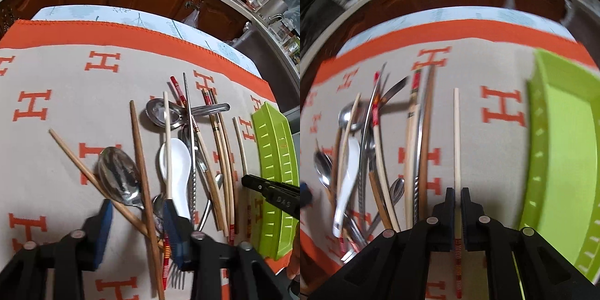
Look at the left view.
Question: Width of the metal spoon seen at x=119, y=173 greater than 0.08 metres? True or false?
Answer: False.

Question: what is distance of the white ceramic spoon seen at x=176, y=168 to the camera
Answer in m. No need to be exact.
Answer: The depth is 0.18 metres.

